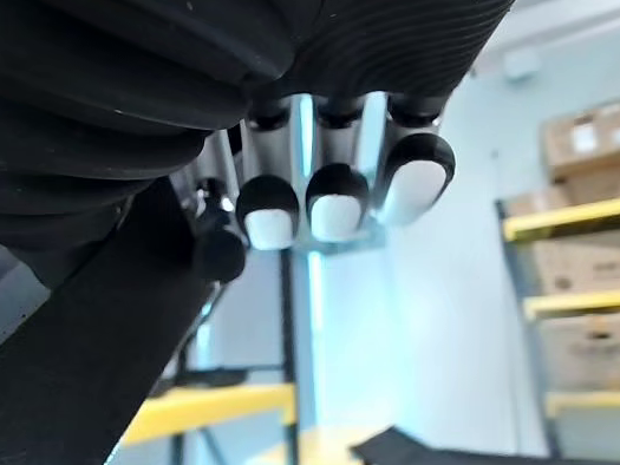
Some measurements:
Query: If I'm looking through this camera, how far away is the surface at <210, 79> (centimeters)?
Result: 5.8
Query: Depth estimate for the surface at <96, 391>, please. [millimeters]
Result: 93
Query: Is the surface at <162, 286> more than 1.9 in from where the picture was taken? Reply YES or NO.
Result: YES
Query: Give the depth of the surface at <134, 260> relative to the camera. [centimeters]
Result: 11.1
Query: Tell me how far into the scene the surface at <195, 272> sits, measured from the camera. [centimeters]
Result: 12.5
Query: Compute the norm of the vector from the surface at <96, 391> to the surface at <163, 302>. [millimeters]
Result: 31
